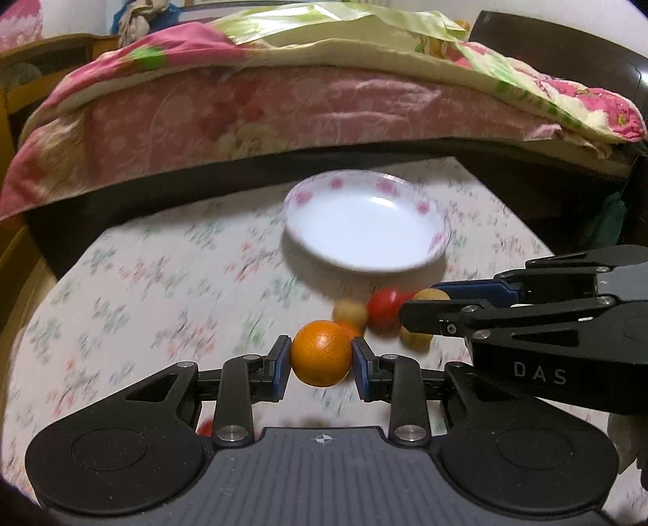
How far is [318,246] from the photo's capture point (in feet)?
1.00

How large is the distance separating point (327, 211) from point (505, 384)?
29.9 centimetres

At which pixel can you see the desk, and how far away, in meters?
(162,291), 0.262 meters

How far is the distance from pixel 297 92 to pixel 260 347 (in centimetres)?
29.9

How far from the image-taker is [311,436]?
61 mm

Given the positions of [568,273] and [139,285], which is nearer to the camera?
[568,273]

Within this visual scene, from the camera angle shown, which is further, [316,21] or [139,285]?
[316,21]

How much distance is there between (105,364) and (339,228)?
10.83 inches

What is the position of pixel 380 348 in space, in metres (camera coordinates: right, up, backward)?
(0.049, -0.062, -0.237)

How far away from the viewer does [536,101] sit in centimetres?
40.2

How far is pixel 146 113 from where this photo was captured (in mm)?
284

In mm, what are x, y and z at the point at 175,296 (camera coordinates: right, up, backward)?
(-135, -22, -259)

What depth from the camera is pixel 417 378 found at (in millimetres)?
88

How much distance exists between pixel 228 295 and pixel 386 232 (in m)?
0.19

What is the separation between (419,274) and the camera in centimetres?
30.0

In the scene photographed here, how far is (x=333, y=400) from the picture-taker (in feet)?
0.67

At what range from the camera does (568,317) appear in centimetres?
7.8
